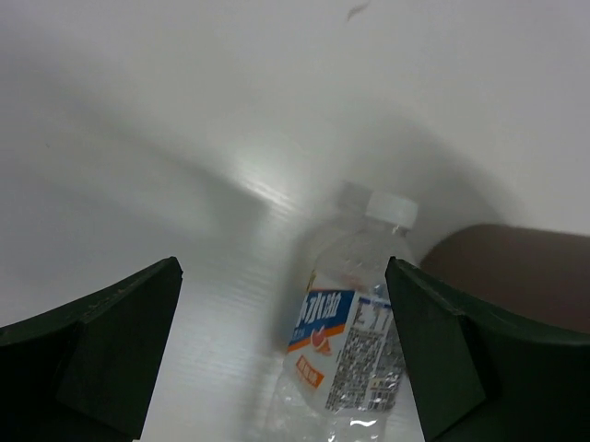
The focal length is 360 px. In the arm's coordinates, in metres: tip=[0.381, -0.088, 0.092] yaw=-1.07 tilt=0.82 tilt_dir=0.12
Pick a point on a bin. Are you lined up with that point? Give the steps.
Bin: at (516, 268)
Going straight down, the gripper lands at: (236, 235)
Gap right in the image ≈ 0.147 m
Gap up in the image ≈ -0.018 m
Image right, in the arm's axes = (cos(yaw), sin(yaw)) = (cos(-1.07), sin(-1.07)) = (0.480, -0.877)
Image up, in the arm's axes = (-sin(yaw), cos(yaw)) = (0.877, 0.480)
Move = gap right × image right + gap up × image up = 0.147 × (0.480, -0.877) + (-0.018) × (0.877, 0.480) = (0.055, -0.138) m
New position = tip + move = (0.381, -0.088) + (0.055, -0.138) = (0.436, -0.226) m
Length of the move = √(0.055² + (-0.138)²) = 0.149 m
Lined up (within 0.02 m)? 0.149 ≥ 0.02, so no
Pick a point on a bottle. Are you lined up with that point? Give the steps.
Bottle: at (355, 342)
Going straight down, the gripper lands at: (236, 235)
Gap right in the image ≈ 0.050 m
Gap up in the image ≈ -0.054 m
Image right, in the arm's axes = (cos(yaw), sin(yaw)) = (cos(-1.07), sin(-1.07)) = (0.480, -0.877)
Image up, in the arm's axes = (-sin(yaw), cos(yaw)) = (0.877, 0.480)
Move = gap right × image right + gap up × image up = 0.050 × (0.480, -0.877) + (-0.054) × (0.877, 0.480) = (-0.023, -0.070) m
New position = tip + move = (0.381, -0.088) + (-0.023, -0.070) = (0.358, -0.158) m
Length of the move = √((-0.023)² + (-0.070)²) = 0.074 m
Lined up (within 0.02 m)? 0.074 ≥ 0.02, so no
